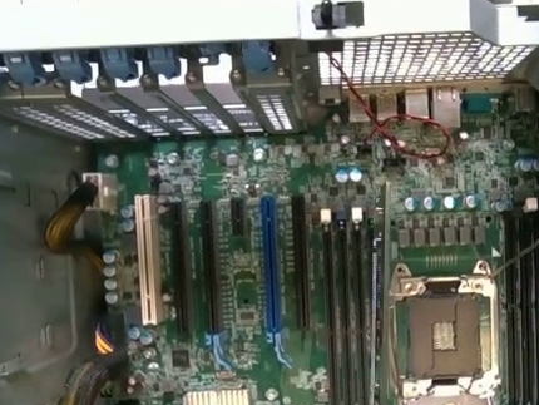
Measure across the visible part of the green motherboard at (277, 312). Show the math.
Real size: about 26.9 cm
Edges: (124, 324), (510, 294)
Size in pixels = sqrt((510 - 124)^2 + (324 - 294)^2) = 387 px
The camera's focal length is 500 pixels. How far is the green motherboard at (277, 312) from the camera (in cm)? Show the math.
Depth = focal length * real size / size in pixels = 500 * 26.9 / 387 = 34.8 cm
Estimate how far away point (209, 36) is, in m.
0.184
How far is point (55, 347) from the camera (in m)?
0.290
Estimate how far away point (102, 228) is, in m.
0.337
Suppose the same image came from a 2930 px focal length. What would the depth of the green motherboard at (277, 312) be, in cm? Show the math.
Depth = focal length * real size / size in pixels = 2930 * 26.9 / 387 = 203.7 cm
